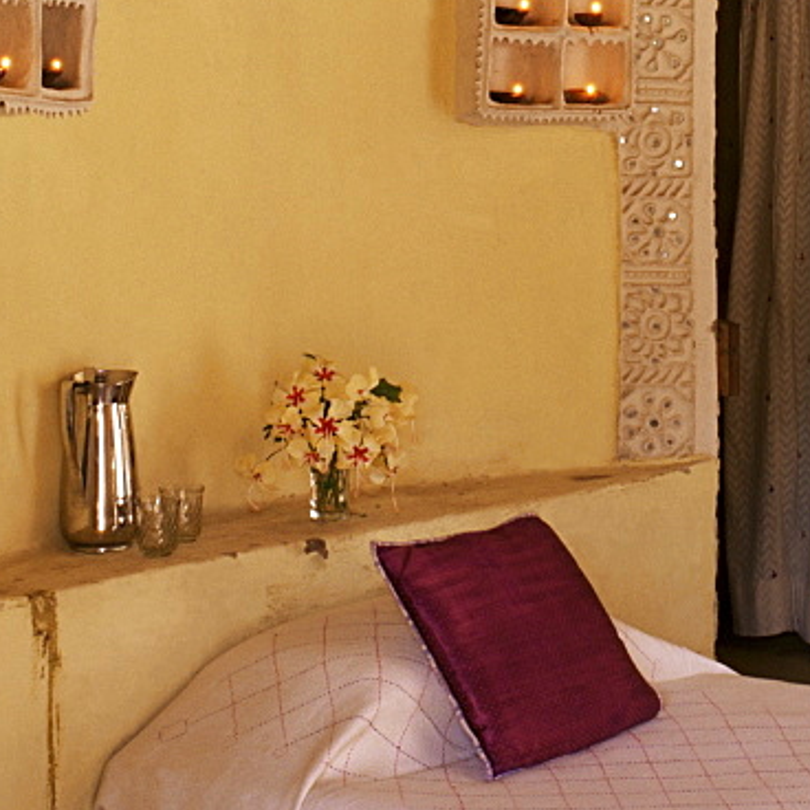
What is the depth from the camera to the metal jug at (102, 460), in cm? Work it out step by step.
Edges: (97, 368), (97, 552)
Physical size across the line of sight ≈ 31.6 cm
Size in pixels = 552 - 368 = 184 px
Focal length ≈ 1950 px
Distance from the camera = focal length × physical size / size in pixels = 1950 × 31.6 / 184 = 334.9 cm
